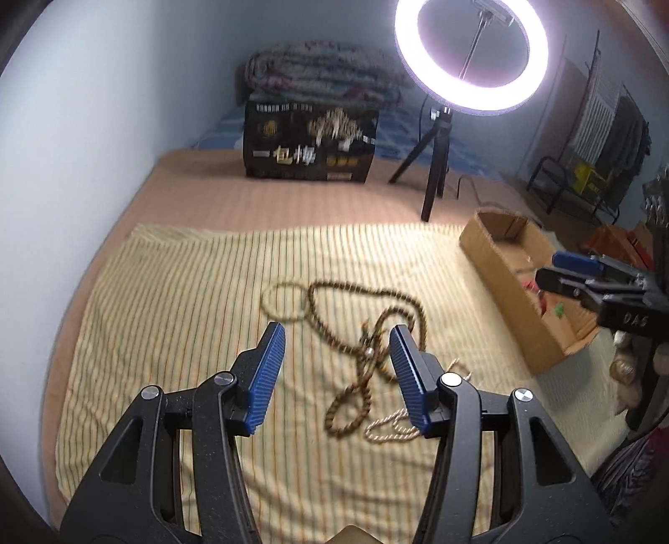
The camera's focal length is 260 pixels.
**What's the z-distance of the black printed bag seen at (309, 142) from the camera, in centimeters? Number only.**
41.7

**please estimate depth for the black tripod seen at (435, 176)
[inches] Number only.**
16.0

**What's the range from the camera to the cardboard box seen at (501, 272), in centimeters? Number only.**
29.2

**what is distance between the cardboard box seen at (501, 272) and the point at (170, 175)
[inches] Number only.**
23.4

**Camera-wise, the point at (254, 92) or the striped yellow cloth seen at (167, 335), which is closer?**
striped yellow cloth seen at (167, 335)

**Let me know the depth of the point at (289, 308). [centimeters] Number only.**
27.0

